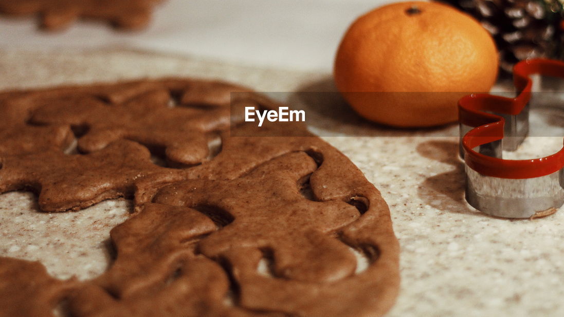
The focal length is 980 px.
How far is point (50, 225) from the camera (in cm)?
36.4
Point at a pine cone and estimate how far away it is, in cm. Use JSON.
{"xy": [514, 19], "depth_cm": 45.0}
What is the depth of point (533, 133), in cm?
41.8
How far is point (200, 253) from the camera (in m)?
0.338
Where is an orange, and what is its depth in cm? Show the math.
Position in the image: (414, 63)
Edge pixels: (333, 75), (495, 51)
Apparent span = √((495 − 333)² + (75 − 51)²) = 164 px
Physical span ≈ 6.8 cm
Depth = focal length × physical span ÷ apparent span = 980 × 6.8 ÷ 164 = 40.6 cm
